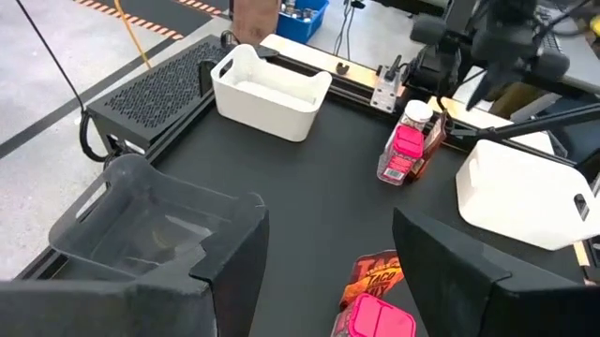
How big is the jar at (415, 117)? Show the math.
Physical size ~ 5.1 cm
Endpoints: (410, 127), (423, 102)
Apparent size = sqrt((423 - 410)**2 + (127 - 102)**2) = 28 px
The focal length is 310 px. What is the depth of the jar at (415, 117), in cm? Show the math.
Depth = focal length * physical size / apparent size = 310 * 5.1 / 28 = 56.5 cm
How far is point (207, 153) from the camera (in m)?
0.511
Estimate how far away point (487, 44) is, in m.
0.329
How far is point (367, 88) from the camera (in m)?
0.699
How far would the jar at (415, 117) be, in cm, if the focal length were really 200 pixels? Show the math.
Depth = focal length * physical size / apparent size = 200 * 5.1 / 28 = 36.4 cm
